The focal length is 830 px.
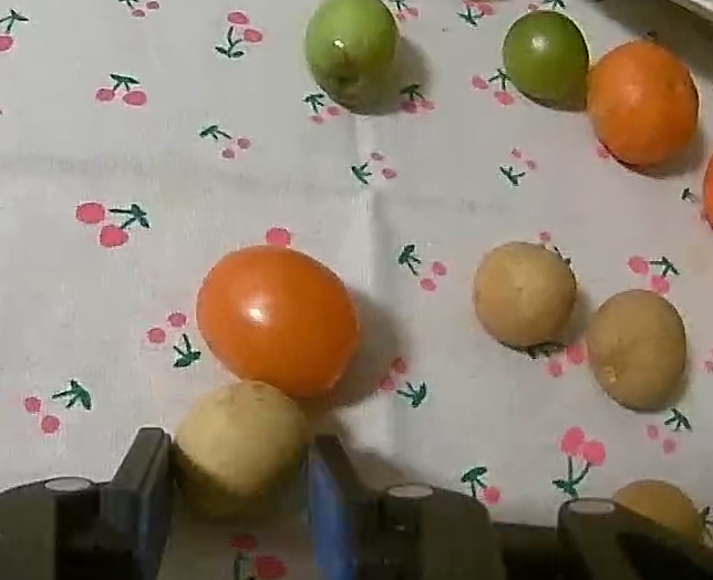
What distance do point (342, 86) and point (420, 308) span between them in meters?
0.07

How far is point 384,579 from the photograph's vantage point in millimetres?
103

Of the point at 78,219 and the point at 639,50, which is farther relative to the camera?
the point at 639,50

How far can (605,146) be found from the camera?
245mm

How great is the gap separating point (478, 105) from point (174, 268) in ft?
0.36

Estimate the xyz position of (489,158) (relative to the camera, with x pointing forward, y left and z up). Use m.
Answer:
(0.235, -0.039, 0.037)

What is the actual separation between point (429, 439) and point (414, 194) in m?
0.07

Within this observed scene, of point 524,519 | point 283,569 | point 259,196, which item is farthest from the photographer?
point 259,196

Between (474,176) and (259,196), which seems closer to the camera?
(259,196)

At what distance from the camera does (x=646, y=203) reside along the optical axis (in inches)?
9.60

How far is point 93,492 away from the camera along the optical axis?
107mm

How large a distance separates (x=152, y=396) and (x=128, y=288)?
0.03 meters

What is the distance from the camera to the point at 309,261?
17.4cm

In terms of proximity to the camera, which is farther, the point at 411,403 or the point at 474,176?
the point at 474,176

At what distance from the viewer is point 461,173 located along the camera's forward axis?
0.752ft

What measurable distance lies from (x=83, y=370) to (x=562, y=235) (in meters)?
0.13

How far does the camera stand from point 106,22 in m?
0.23

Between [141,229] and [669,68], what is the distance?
163mm

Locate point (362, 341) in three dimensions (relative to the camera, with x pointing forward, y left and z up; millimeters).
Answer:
(194, -1, -12)

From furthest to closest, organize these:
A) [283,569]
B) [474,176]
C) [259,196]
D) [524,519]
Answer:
1. [474,176]
2. [259,196]
3. [524,519]
4. [283,569]

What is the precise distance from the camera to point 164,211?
19.8 cm

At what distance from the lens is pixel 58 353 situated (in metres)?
0.17

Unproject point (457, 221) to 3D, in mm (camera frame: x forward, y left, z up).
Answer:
(220, -27, 18)
